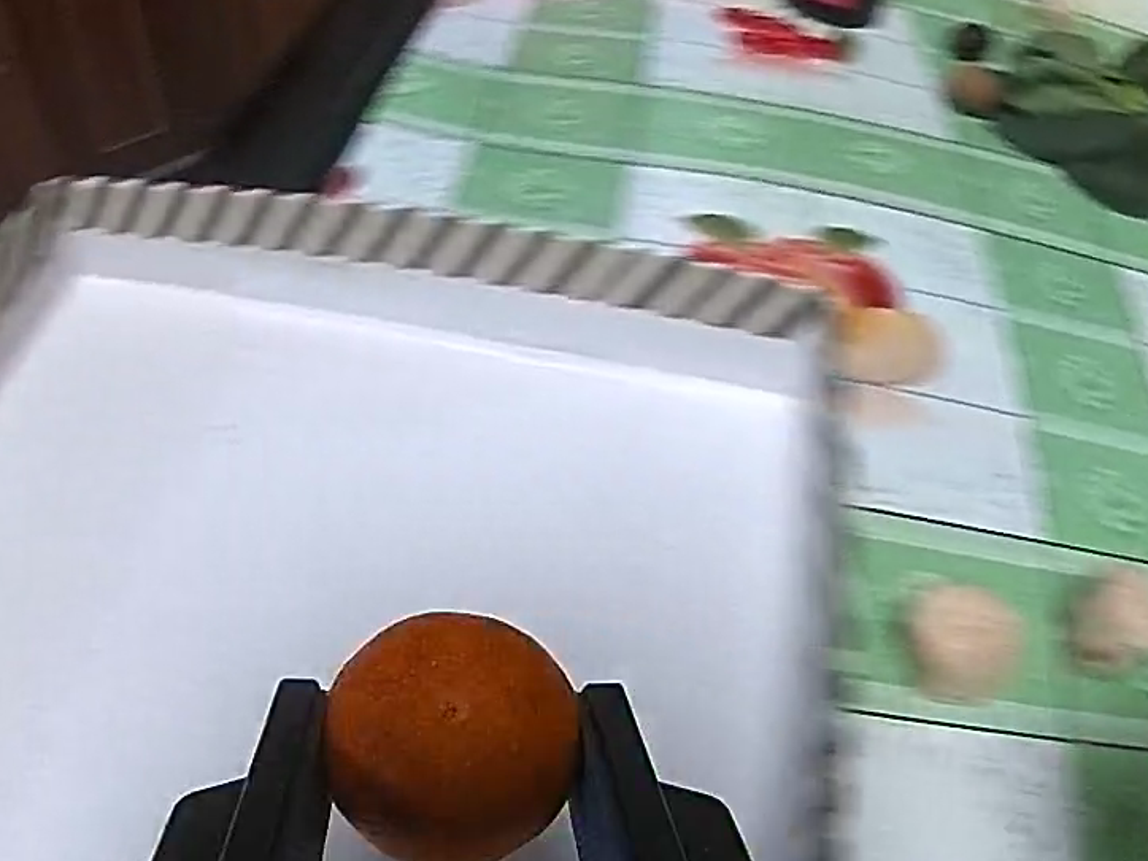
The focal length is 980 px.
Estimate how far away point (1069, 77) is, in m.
0.34
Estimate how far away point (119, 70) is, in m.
1.38
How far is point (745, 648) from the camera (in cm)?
21.7
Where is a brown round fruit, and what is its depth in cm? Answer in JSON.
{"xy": [453, 723], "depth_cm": 10.5}
